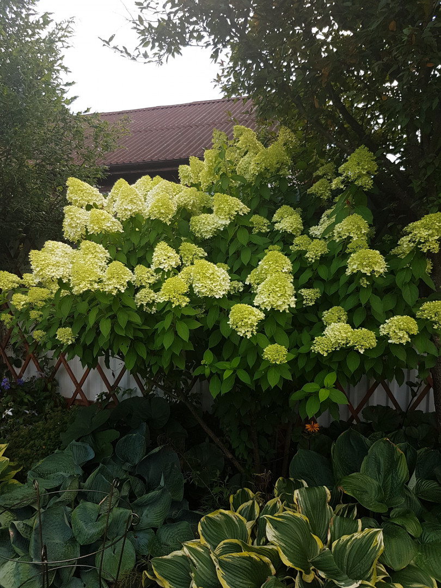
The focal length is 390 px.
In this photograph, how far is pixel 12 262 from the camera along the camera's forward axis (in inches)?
169

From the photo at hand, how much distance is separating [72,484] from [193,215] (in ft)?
4.98

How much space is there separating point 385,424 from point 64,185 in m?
3.45

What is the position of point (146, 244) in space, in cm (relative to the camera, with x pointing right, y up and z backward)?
(-34, 23, -180)

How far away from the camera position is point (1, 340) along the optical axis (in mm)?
4367

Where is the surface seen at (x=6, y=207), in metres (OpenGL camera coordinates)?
(-1.99, 0.80, -3.61)

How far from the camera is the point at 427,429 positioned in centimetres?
224

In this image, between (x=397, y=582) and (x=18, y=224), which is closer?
(x=397, y=582)

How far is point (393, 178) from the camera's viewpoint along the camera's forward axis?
2180mm

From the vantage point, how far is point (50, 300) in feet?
6.55

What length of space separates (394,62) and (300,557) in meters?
2.08

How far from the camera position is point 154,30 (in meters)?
1.90

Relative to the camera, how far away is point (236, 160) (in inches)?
87.7

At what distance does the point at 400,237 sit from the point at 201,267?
120 cm

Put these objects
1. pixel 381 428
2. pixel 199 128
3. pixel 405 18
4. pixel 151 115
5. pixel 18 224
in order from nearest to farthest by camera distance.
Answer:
pixel 405 18
pixel 381 428
pixel 18 224
pixel 199 128
pixel 151 115

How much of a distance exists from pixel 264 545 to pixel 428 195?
175cm

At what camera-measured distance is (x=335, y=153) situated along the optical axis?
89.7 inches

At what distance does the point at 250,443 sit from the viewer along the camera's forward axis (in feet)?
7.84

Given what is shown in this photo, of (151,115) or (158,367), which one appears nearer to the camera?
(158,367)

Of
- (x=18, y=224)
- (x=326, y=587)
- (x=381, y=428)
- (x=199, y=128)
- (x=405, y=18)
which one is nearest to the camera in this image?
(x=326, y=587)

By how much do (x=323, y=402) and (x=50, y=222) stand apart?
3439 mm

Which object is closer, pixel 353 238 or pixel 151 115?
pixel 353 238

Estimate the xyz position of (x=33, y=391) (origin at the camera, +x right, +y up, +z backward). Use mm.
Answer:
(-1887, -986, -3914)
